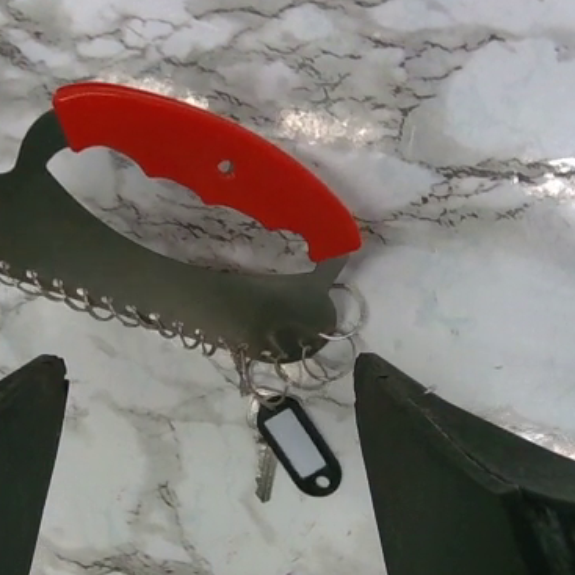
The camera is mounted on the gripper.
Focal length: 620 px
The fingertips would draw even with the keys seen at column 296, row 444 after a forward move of 4.0cm.
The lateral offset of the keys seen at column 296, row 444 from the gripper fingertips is 3.5cm to the right.
